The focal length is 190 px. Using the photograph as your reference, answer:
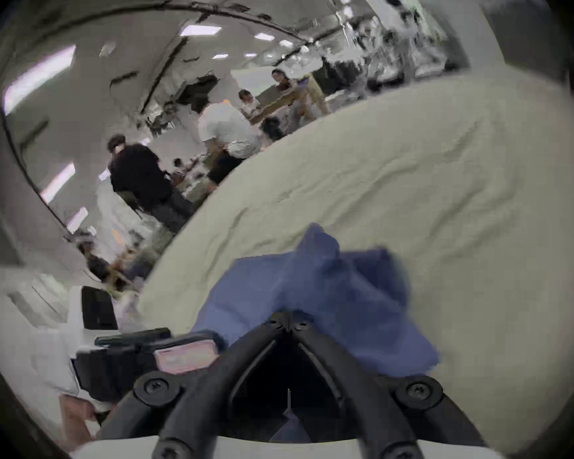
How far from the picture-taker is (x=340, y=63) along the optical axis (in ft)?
16.644

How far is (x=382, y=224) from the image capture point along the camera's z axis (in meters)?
0.204

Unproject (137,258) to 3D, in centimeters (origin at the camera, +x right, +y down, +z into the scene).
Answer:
(-170.8, 33.7, 171.9)

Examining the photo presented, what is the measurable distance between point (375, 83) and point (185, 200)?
343.1cm

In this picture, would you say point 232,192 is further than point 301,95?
No

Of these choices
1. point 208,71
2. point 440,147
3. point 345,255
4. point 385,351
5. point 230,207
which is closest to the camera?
point 385,351

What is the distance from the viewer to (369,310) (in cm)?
12.2

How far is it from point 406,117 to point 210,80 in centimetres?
769.5

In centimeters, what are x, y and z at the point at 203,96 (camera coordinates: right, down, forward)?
(-84.1, -132.3, 146.5)

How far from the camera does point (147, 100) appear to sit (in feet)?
12.114

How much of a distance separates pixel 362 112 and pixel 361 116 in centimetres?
6.6

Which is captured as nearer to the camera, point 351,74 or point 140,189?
point 140,189

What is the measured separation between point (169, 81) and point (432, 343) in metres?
9.092

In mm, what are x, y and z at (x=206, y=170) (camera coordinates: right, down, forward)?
(-1192, -863, 2548)

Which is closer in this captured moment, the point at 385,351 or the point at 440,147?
the point at 385,351

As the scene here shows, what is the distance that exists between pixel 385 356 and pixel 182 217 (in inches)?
75.26

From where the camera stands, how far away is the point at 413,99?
423 millimetres

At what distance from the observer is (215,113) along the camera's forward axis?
146.5 centimetres

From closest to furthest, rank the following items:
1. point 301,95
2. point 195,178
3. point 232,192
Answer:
point 232,192 → point 301,95 → point 195,178

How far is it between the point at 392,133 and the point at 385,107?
275 millimetres

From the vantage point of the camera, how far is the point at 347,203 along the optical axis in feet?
0.879

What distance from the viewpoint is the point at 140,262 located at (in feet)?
5.720

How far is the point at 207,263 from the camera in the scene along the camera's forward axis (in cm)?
43.1
